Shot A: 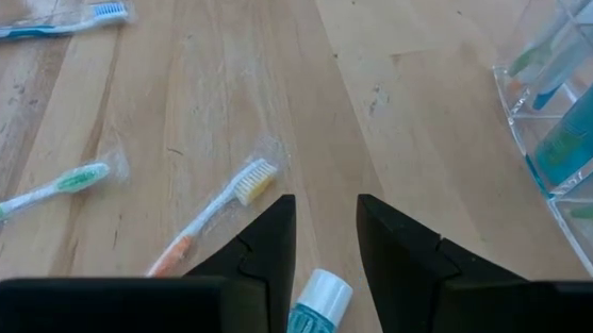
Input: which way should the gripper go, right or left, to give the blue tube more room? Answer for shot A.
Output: Left.
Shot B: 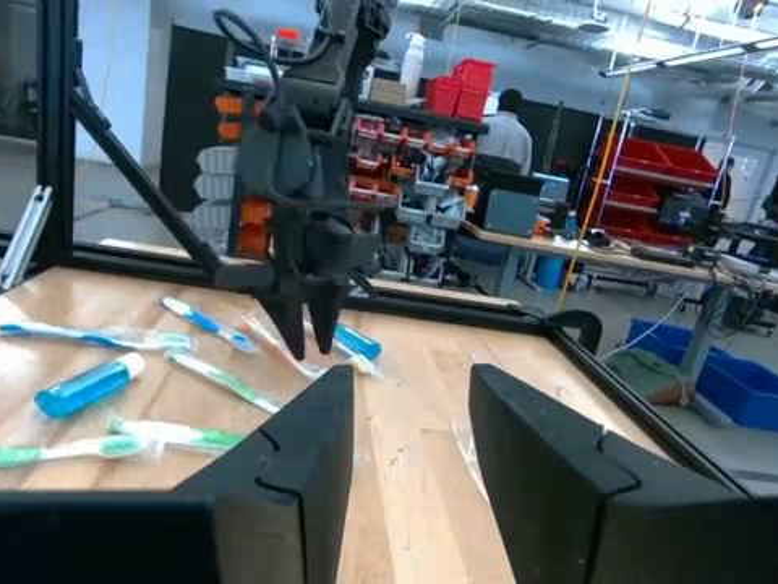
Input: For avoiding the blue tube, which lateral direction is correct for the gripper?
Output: Right.
